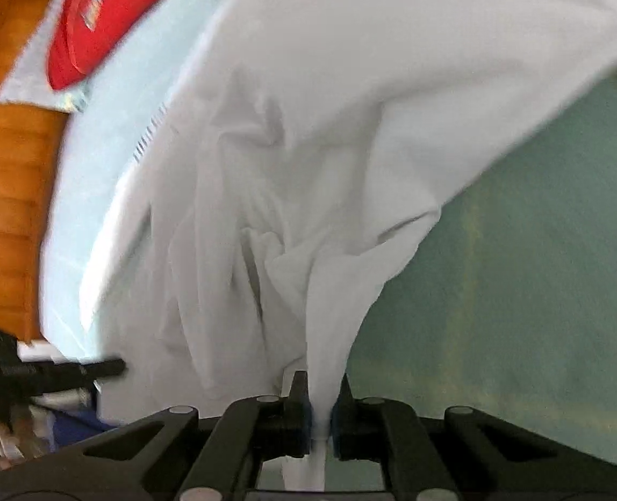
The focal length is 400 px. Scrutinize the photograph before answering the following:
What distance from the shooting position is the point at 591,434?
12.2 centimetres

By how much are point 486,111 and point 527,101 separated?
0.020m

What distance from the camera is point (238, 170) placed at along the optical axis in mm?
265

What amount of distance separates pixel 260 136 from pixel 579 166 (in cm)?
19.2

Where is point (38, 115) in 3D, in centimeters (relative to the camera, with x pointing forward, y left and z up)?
(116.3, 97.6, 52.0)

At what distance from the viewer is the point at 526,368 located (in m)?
0.148

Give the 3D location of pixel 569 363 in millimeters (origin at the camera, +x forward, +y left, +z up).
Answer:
(135, -107, -44)

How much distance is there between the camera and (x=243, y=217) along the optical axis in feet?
0.866

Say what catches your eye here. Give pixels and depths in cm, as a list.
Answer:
- red pillow (109, 1): 72.9 cm

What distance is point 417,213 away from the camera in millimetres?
186

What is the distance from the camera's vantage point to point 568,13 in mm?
130

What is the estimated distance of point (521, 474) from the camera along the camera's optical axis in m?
0.055

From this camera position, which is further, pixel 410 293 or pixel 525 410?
pixel 410 293

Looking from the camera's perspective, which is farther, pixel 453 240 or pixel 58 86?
pixel 58 86

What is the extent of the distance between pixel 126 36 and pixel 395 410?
97.6cm

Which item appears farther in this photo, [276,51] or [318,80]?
[276,51]

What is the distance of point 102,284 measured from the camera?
54.0 centimetres

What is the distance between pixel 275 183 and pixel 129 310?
0.290 meters
